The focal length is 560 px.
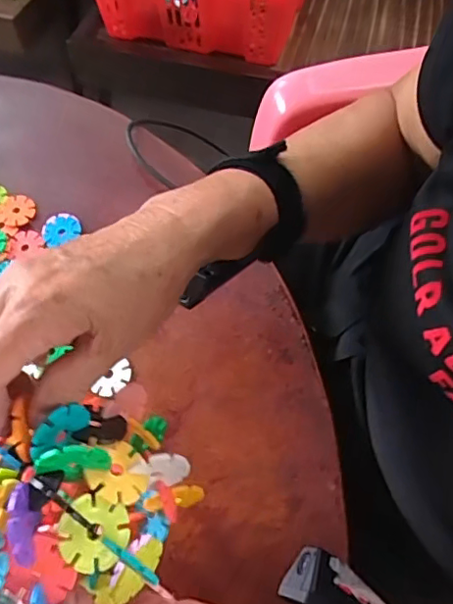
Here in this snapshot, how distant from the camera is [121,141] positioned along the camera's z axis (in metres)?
0.501

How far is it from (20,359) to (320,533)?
9.00 inches

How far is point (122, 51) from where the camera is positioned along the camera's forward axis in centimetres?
82.3

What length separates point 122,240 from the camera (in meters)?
0.258

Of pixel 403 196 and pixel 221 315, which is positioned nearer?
pixel 403 196

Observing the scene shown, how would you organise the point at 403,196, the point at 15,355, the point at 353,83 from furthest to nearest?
1. the point at 353,83
2. the point at 403,196
3. the point at 15,355

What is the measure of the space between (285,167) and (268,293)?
0.455ft

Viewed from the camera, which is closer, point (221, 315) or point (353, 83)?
point (221, 315)

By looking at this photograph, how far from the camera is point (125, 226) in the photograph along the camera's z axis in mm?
266

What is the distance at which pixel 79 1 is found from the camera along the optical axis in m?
0.978

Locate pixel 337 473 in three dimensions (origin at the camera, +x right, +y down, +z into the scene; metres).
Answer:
(0.071, 0.110, 0.376)

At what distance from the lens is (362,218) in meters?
0.366

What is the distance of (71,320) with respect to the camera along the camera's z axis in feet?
0.771

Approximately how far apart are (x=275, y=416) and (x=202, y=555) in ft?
0.324

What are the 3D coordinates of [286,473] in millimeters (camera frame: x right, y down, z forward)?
(39, 111, 380)

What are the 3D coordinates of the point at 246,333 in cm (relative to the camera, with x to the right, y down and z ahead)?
(1.4, 2.3, 42.0)

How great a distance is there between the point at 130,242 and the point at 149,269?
0.015 meters

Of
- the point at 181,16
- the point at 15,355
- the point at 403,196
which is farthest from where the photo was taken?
the point at 181,16

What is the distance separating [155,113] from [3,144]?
410mm

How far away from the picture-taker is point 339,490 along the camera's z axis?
0.373 metres

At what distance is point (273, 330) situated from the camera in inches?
16.50

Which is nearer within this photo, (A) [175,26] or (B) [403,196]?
(B) [403,196]

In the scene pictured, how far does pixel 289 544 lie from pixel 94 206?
0.310 metres
